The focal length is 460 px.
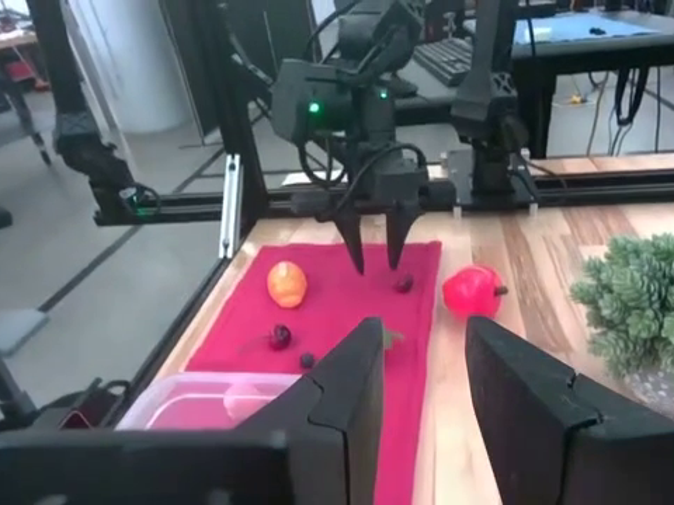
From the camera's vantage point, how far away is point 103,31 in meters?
3.714

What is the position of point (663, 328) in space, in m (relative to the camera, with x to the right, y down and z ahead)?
(0.208, 0.049, 0.270)

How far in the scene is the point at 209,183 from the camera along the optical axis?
3185 millimetres

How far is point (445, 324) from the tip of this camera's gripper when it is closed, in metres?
0.368

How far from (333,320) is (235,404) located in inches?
6.27

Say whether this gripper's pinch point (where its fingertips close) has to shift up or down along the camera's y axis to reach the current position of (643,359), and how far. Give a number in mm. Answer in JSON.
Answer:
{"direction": "down", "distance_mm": 56}

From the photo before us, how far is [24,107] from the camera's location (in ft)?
12.324

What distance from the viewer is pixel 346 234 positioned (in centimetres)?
50.4

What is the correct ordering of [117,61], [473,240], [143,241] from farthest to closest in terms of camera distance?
[117,61] > [143,241] > [473,240]

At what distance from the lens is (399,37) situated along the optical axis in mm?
438

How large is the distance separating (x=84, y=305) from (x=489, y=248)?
80.58 inches

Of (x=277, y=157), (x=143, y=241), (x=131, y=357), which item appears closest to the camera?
(x=131, y=357)

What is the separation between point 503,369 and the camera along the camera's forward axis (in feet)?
0.253

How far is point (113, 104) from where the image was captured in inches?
156.86

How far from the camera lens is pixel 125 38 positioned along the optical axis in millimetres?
3774

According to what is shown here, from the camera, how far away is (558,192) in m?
0.640

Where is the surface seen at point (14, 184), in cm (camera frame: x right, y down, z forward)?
(-243.5, -51.8, 369.1)

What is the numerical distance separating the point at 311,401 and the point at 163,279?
229.6 cm

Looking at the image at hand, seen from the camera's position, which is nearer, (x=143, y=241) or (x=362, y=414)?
(x=362, y=414)

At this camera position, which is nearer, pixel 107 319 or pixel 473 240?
pixel 473 240

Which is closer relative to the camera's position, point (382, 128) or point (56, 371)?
point (382, 128)

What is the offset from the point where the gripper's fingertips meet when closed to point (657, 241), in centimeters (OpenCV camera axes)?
(20.7, -2.7, 19.4)

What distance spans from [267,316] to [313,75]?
0.257 metres

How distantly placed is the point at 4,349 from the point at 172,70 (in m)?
3.734

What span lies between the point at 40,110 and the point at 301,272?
4.249m

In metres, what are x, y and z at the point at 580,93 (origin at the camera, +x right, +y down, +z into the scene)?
(1.960, -1.285, 3.481)

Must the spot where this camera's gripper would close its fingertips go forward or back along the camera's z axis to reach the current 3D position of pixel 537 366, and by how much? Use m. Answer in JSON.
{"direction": "back", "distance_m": 0.034}
